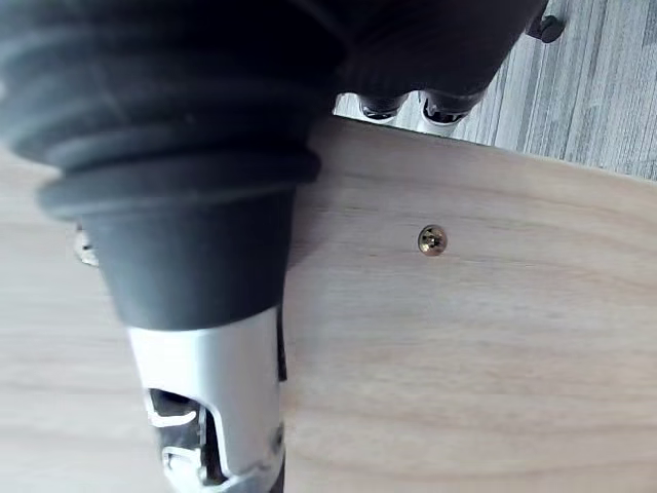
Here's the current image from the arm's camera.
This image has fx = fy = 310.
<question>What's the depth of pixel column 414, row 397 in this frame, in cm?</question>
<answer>10.9 centimetres</answer>
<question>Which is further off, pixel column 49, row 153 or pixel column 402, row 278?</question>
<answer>pixel column 402, row 278</answer>
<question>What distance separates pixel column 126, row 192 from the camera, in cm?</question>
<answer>5.4 centimetres</answer>
